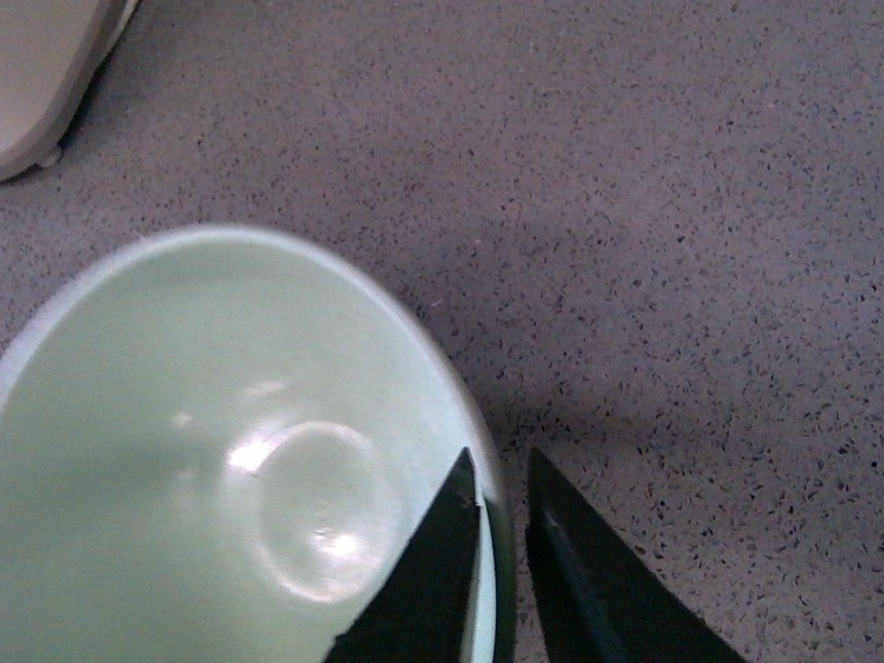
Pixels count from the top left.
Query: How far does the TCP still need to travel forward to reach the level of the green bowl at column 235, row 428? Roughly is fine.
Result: 2 inches.
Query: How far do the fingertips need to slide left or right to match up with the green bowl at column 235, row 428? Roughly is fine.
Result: Roughly 3 inches to the left for the green bowl at column 235, row 428.
